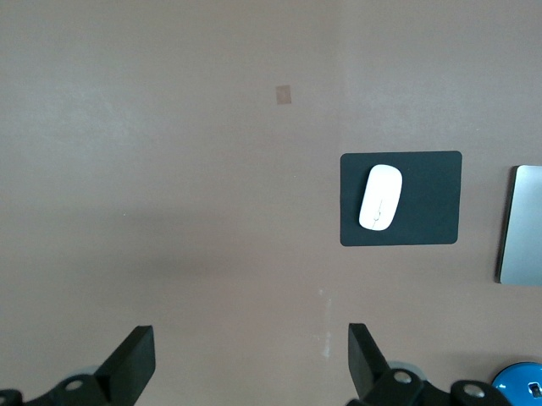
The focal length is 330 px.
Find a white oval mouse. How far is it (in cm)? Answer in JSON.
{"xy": [380, 197], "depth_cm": 55.5}
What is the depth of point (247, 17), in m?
0.53
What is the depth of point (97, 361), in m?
0.63
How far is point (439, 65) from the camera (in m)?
0.54
